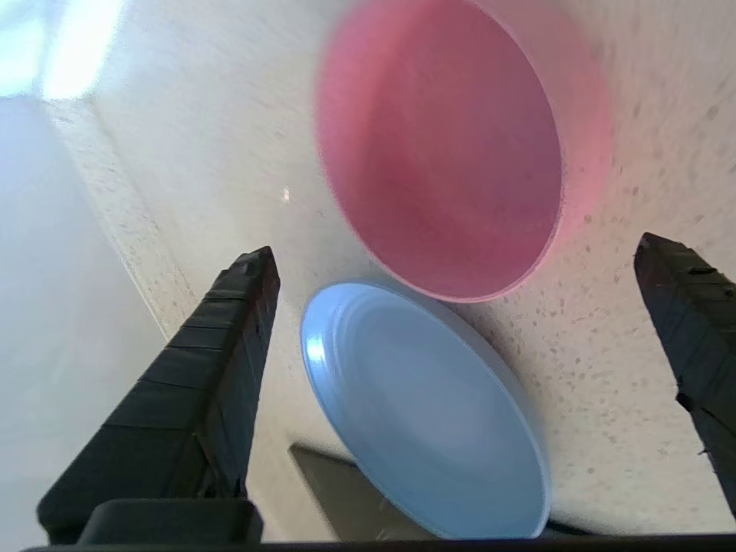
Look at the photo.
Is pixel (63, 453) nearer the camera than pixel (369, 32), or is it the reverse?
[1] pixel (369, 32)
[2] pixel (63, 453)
1
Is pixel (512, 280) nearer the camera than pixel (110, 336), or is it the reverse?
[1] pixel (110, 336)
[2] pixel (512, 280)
2
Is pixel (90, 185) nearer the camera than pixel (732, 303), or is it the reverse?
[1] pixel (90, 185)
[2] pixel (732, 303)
2
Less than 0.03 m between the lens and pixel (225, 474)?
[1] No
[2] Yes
1
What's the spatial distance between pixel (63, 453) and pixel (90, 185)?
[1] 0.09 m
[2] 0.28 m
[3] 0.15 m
2
